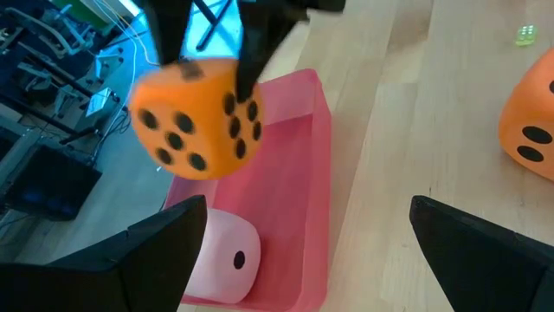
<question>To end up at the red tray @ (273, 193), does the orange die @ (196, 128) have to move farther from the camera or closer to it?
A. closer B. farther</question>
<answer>B. farther</answer>
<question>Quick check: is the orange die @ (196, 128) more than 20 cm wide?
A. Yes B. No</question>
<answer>B. No</answer>
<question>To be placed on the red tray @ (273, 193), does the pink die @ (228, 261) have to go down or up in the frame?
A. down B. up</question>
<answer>B. up</answer>
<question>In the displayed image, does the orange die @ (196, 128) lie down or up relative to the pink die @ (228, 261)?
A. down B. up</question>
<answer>B. up</answer>
